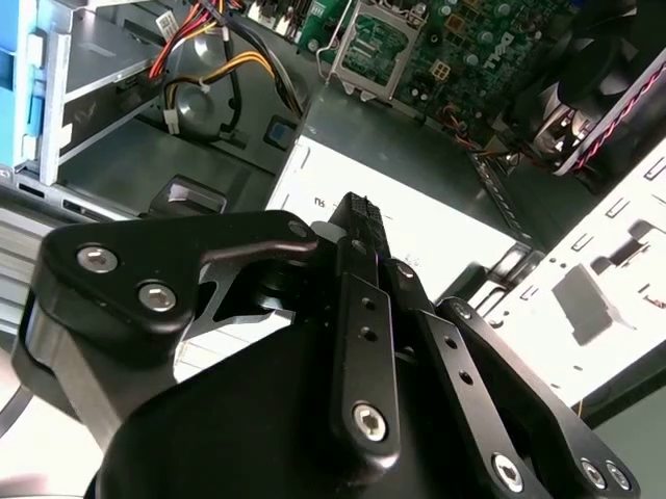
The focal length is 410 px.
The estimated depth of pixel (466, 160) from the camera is 312 mm.
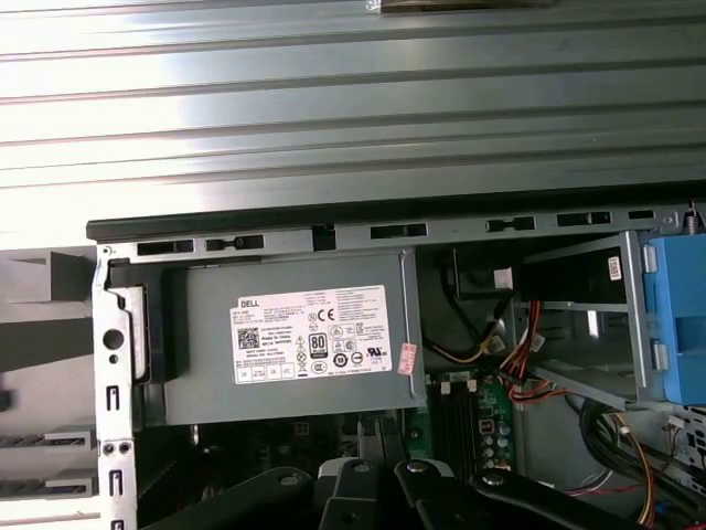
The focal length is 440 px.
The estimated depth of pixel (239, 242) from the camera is 208 mm.
